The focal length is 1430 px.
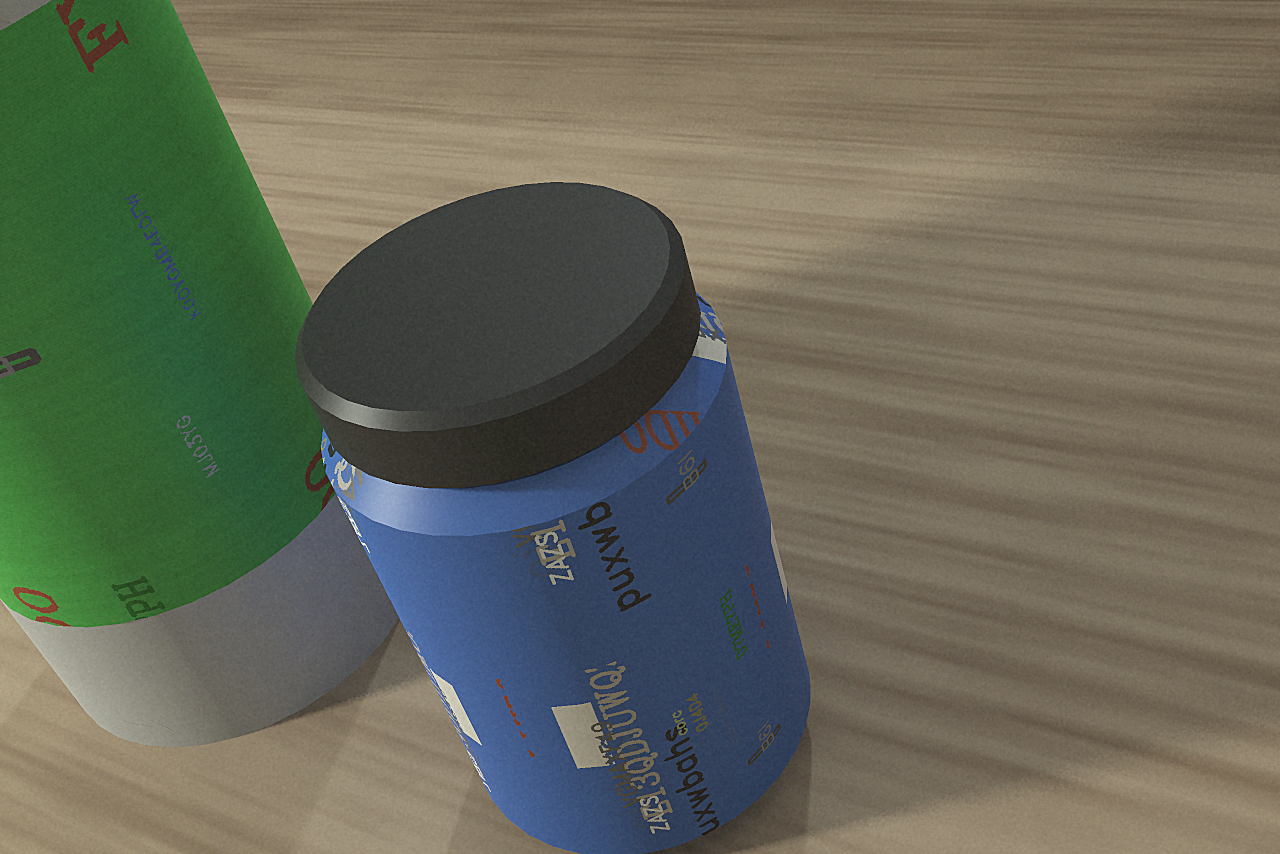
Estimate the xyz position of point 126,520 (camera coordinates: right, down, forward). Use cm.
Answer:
(-9.8, 1.8, 27.2)

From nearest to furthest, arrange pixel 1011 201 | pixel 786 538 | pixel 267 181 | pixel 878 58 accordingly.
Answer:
pixel 786 538 → pixel 1011 201 → pixel 878 58 → pixel 267 181

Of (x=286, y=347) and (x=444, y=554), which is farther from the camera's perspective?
(x=286, y=347)

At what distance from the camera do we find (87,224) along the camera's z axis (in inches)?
9.56

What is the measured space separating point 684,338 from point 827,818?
0.101 meters

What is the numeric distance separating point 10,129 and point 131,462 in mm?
66

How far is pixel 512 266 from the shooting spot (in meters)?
0.223

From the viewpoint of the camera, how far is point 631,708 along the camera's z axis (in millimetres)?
233

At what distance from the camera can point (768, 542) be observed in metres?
0.247

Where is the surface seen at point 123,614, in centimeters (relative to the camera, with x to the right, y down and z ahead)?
(-10.3, 3.8, 28.6)

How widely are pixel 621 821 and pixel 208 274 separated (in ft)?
0.409

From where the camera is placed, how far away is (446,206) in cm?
24.3

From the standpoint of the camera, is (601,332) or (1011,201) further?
(1011,201)

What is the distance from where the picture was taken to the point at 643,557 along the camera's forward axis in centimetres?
21.6

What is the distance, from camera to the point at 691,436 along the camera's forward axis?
214mm

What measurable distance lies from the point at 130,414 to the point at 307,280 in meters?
0.201

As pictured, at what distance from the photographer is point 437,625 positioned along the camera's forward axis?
0.228 m
